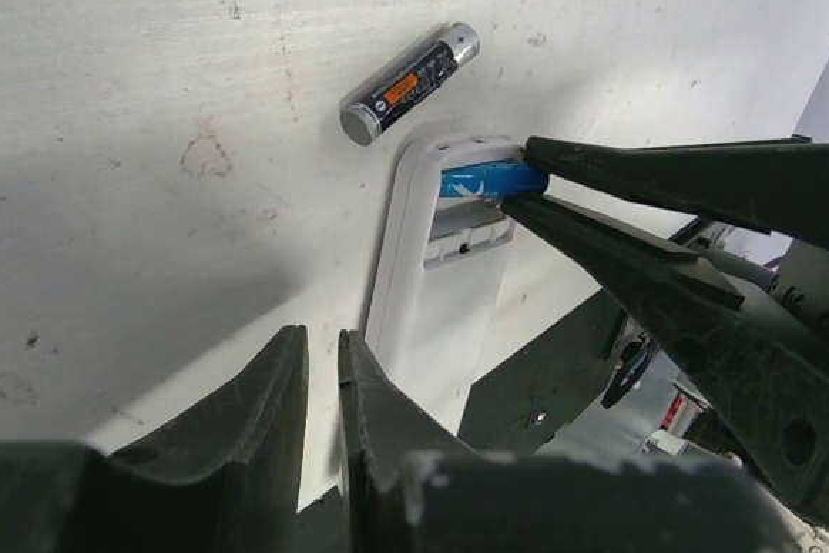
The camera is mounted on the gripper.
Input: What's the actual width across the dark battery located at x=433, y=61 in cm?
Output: About 1.1 centimeters, judging by the image.
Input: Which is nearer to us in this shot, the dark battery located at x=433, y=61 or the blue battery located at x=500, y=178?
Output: The dark battery is closer.
